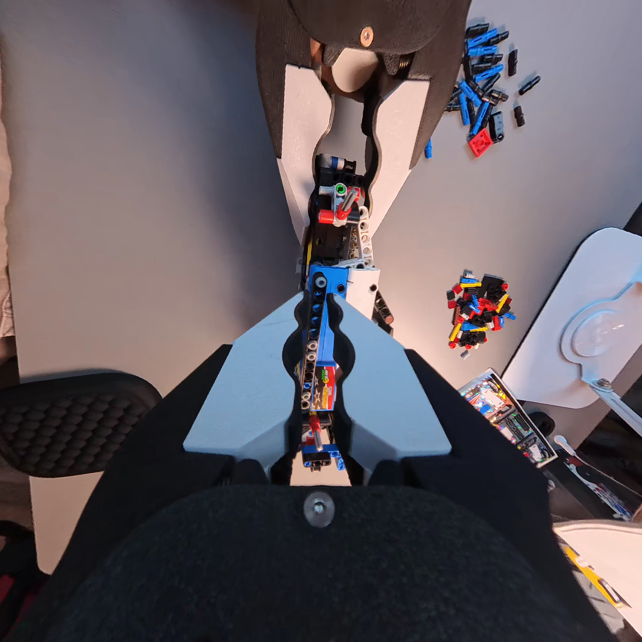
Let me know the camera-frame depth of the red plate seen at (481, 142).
24.3 cm
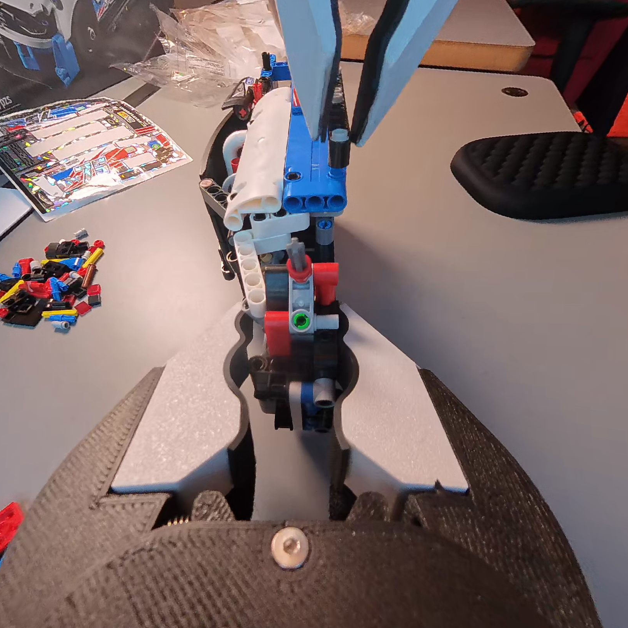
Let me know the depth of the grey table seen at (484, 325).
23.0 cm
